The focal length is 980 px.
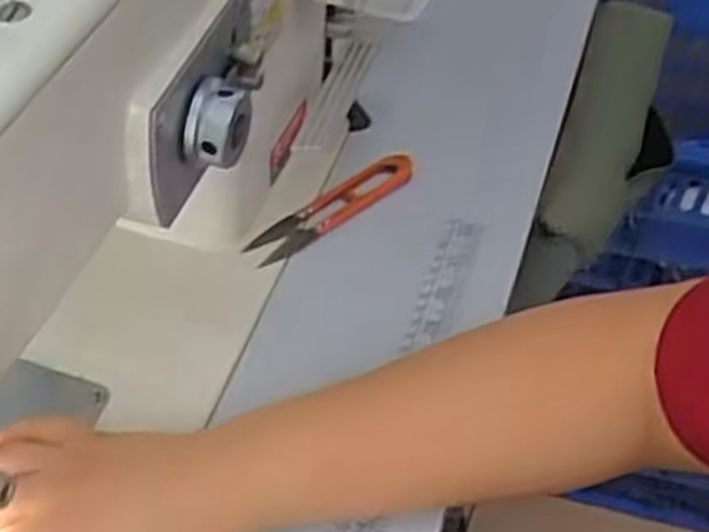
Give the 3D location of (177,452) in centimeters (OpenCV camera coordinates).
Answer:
(-7.8, 8.2, 42.2)

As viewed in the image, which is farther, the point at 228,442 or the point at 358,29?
the point at 358,29

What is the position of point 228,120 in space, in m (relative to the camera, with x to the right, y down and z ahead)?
(-0.054, -0.062, 0.423)

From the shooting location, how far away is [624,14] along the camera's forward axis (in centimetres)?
78.1

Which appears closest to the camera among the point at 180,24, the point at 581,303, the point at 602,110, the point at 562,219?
the point at 180,24

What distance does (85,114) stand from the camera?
13.96 inches

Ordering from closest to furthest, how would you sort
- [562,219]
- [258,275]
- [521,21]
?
[258,275] → [562,219] → [521,21]

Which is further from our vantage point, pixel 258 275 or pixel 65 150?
pixel 258 275

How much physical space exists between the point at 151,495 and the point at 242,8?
0.23 m

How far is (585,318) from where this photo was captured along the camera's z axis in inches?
18.02

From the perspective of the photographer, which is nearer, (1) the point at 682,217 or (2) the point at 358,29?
(2) the point at 358,29

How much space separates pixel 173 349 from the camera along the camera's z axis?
53.0 cm

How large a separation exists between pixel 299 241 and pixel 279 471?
0.19 metres

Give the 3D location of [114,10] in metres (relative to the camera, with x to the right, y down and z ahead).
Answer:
(-0.087, -0.092, 0.356)

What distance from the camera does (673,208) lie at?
960 millimetres

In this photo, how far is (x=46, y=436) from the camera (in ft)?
1.47

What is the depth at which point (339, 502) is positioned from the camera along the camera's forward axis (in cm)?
43.1

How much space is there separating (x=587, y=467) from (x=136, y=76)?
0.26m

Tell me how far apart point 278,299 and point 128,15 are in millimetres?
231

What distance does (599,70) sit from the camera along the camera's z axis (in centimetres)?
72.1

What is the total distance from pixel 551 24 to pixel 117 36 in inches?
25.41

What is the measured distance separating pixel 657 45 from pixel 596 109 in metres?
0.10

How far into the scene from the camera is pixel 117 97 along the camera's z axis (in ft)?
1.21
